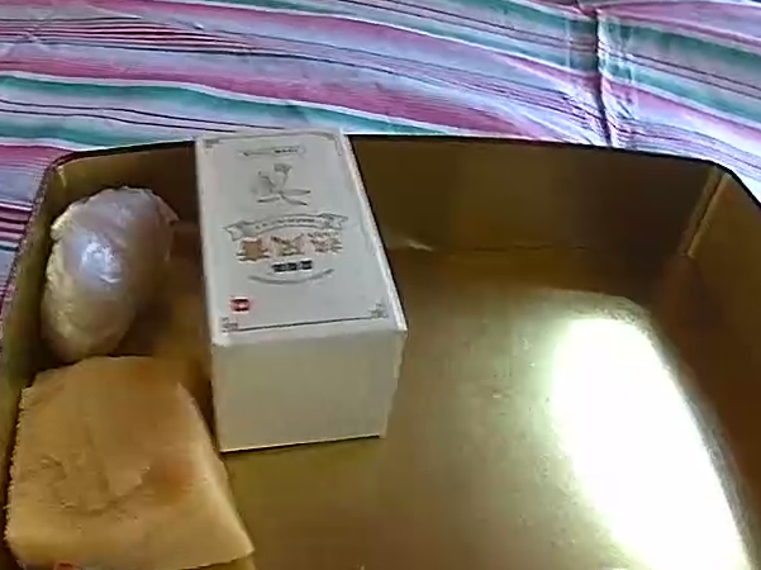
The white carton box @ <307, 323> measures 2.0 inches across.
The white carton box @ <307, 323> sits 8.0 inches from the camera.
